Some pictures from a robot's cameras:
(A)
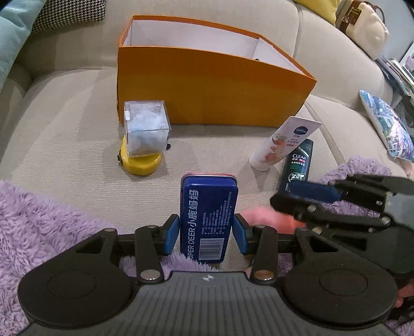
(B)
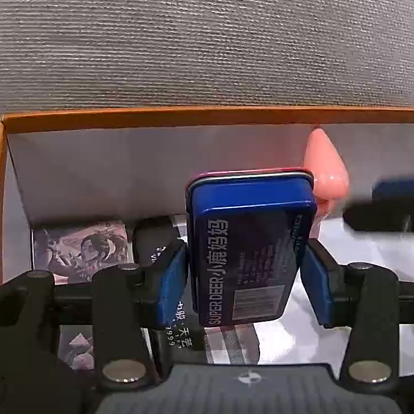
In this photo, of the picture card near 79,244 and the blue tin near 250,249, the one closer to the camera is the blue tin.
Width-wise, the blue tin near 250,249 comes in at four centimetres.
